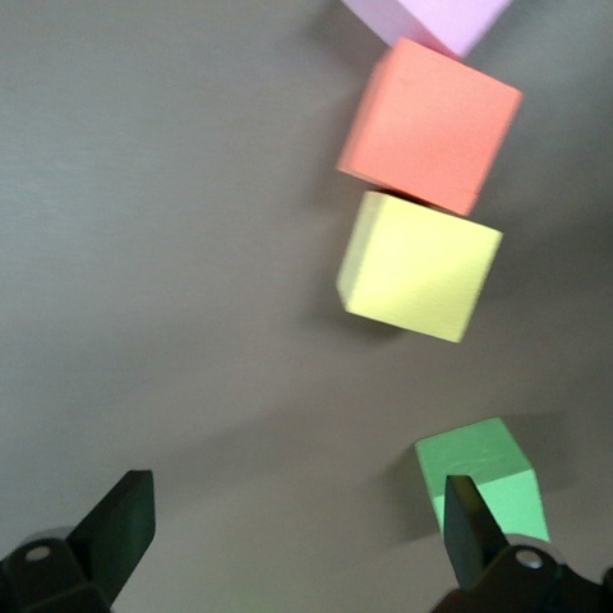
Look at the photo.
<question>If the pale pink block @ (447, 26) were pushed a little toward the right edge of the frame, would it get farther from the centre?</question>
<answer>Yes.</answer>
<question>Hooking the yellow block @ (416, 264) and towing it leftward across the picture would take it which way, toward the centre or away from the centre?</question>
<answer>Toward the centre.</answer>
